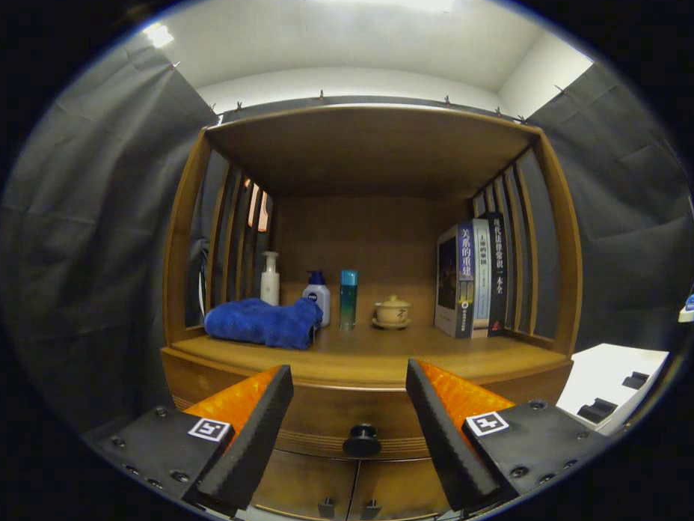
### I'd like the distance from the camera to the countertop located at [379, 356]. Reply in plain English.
The countertop located at [379, 356] has a depth from the camera of 0.336 meters.

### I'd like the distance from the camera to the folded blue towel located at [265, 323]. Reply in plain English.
The folded blue towel located at [265, 323] has a depth from the camera of 0.339 meters.

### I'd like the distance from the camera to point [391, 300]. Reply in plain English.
Point [391, 300] has a depth from the camera of 0.537 meters.

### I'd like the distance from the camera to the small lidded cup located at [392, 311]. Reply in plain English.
The small lidded cup located at [392, 311] has a depth from the camera of 0.524 meters.

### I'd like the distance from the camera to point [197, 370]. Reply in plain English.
Point [197, 370] has a depth from the camera of 0.252 meters.

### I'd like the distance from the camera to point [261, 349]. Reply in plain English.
Point [261, 349] has a depth from the camera of 0.333 meters.

